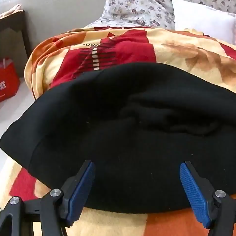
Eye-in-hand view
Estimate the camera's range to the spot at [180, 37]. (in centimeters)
I'd say 37.1cm.
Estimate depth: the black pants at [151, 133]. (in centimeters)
Approximately 19.5cm.
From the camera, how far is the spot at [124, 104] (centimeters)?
Depth: 21.7cm.
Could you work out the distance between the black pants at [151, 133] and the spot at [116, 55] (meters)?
Roughly 0.194m in a straight line.
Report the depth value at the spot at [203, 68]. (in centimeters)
26.3cm.
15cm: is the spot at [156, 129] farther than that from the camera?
yes
